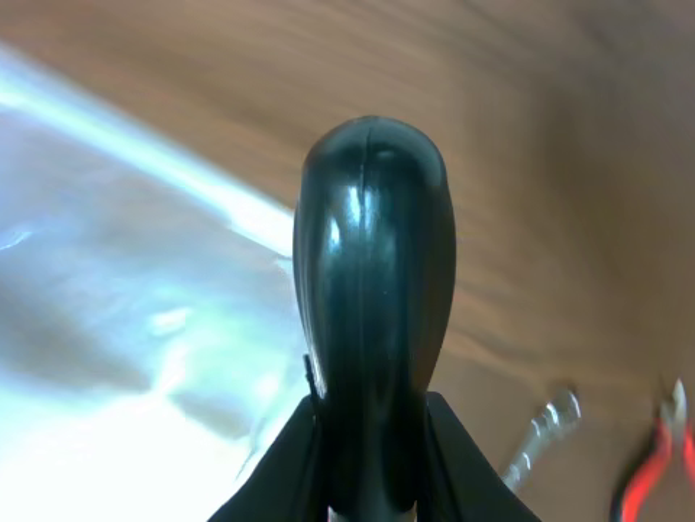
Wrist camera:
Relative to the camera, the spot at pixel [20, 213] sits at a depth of 32.2 cm.
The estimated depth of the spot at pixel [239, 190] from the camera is 32.5 cm.
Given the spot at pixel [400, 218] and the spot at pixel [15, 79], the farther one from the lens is the spot at pixel [15, 79].
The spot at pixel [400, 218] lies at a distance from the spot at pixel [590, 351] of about 31.1 cm.
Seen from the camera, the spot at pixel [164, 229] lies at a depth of 32.3 cm.
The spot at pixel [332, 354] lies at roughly 7.2 cm from the camera.
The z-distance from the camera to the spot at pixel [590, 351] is 32.3 cm.
